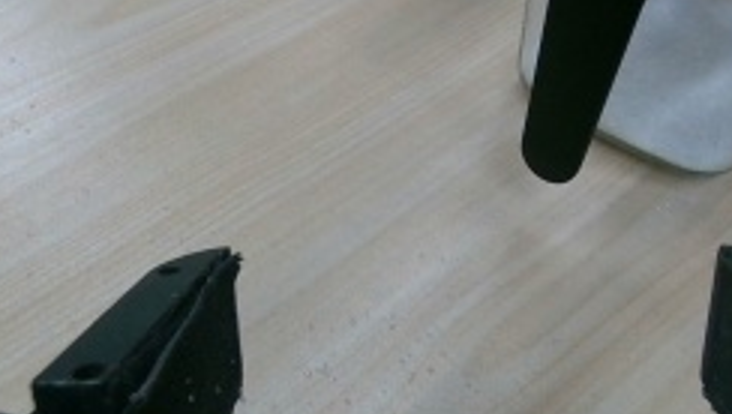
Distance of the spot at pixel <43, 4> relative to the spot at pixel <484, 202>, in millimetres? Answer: Around 175 millimetres.
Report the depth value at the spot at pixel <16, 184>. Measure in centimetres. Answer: Close to 18.9 centimetres.
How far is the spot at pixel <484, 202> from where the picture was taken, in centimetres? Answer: Estimated at 17.4 centimetres.
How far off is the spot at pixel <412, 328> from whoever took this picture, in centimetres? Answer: Its depth is about 15.2 centimetres.
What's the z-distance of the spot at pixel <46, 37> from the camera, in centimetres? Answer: 23.0 centimetres, roughly.
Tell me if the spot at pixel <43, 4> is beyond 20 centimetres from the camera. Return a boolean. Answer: true
